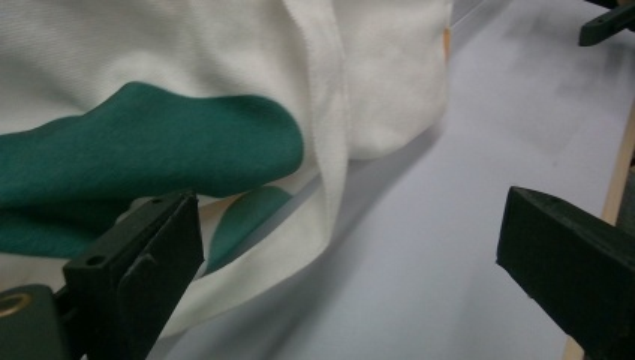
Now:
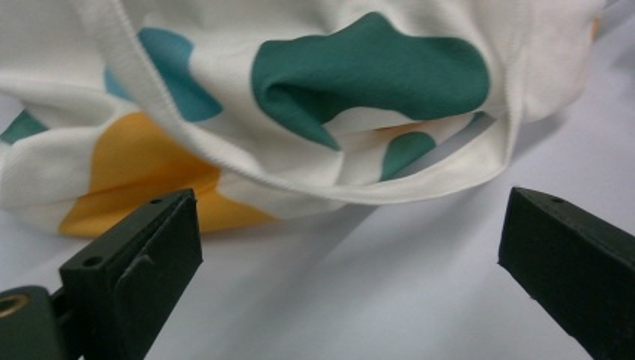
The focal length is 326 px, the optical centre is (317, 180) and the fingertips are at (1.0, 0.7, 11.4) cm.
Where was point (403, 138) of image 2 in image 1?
[243, 201]
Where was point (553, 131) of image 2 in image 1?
[430, 147]
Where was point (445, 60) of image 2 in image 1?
[246, 121]
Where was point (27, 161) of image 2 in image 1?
out of view
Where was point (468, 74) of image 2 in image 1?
[273, 135]
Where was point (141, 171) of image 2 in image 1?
out of view
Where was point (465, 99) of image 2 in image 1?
[274, 166]
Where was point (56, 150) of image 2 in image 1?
out of view
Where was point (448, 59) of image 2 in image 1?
[249, 119]
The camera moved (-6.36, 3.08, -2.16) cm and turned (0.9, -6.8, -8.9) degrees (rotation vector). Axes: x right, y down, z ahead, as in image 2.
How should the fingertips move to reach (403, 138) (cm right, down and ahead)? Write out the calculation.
Same point in image 1: (243, 201)
Lens distortion: small
Corrected for the turn = (243, 201) rotated by (-0.9, 6.8, 8.9) degrees = (280, 197)
Disparity in x = 280 - 403 = -123 px
Pixels from centre = 280 - 317 = -37 px
Depth = (focal length × move right - pixels from centre × move ahead) / disparity = (326 × (-6.36) - (-37) × (-2.16)) / (-123) = (-2073.36 - 79.92) / (-123) = -2153.28 / (-123) = 17.5 cm
Right of the camera = (x - centre x) × depth / focal length = (403 - 317) × 17.5 / 326 = 4.6 cm
Down from the camera = (y - centre y) × depth / focal length = (138 - 180) × 17.5 / 326 = -2.3 cm
From the fingertips = (right, down, depth) - fingertips = (4.6, -2.3, 17.5) - (1.0, 0.7, 11.4) = (3.6, -3.0, 6.1) cm
Between the fingers? no
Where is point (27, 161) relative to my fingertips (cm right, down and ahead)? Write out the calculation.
Same point in image 1: out of view, so can't triangulate
Depth ≈ 12.4 cm
Right of the camera ≈ -11.2 cm
Down from the camera ≈ -0.7 cm
From the fingertips = (right, down, depth) - fingertips = (-11.2, -0.7, 12.4) - (1.0, 0.7, 11.4) = (-12.2, -1.4, 1.0) cm
Between the fingers? no
